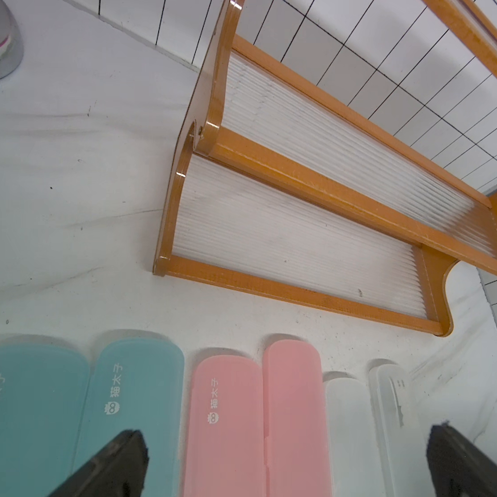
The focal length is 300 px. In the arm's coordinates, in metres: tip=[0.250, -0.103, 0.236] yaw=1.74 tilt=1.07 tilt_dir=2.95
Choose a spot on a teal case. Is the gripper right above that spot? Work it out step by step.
Teal case: pixel (136, 382)
Where the gripper would land: (136, 441)
Error right in the picture ~ -0.012 m
Error up in the picture ~ 0.041 m
Picture right, in the arm's axes = (cos(yaw), sin(yaw)) = (cos(1.74), sin(1.74)) = (-0.168, 0.986)
Picture up, in the arm's axes = (-sin(yaw), cos(yaw)) = (-0.986, -0.168)
Move = error right * picture right + error up * picture up = -0.012 * (-0.168, 0.986) + 0.041 * (-0.986, -0.168) = (-0.038, -0.019) m
Goal = tip + move = (0.250, -0.103) + (-0.038, -0.019) = (0.212, -0.122) m
Distance to move = sqrt((-0.038)**2 + (-0.019)**2) = 0.042 m
Lined up (within 0.02 m)? 0.042 >= 0.02, so no
